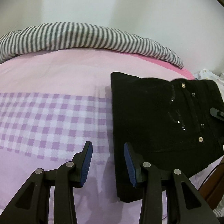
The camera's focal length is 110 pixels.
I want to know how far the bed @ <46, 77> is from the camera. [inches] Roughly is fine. around 8 inches
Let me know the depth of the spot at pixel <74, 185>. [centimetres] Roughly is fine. around 6 centimetres
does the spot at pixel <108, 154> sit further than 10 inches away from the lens no
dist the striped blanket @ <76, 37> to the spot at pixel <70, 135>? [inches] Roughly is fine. around 12 inches
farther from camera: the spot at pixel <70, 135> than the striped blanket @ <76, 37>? no
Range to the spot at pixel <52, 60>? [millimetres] around 255 millimetres
